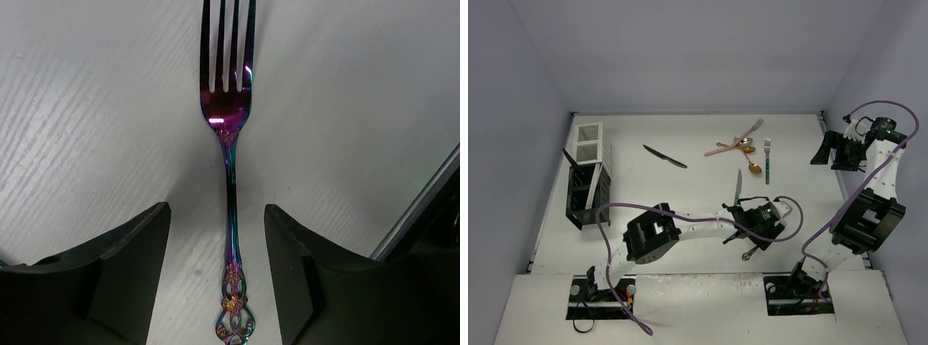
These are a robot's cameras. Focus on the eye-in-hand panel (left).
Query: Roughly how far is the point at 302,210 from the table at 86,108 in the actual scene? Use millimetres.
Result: 129 millimetres.
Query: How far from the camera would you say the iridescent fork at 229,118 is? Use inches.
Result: 5.6 inches.
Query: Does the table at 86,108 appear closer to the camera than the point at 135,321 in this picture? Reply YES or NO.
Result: NO.
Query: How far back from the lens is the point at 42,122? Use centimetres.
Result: 13.2 centimetres.
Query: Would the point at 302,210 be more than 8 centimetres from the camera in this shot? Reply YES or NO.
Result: YES.
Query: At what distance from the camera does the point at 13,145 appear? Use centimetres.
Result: 13.2 centimetres.
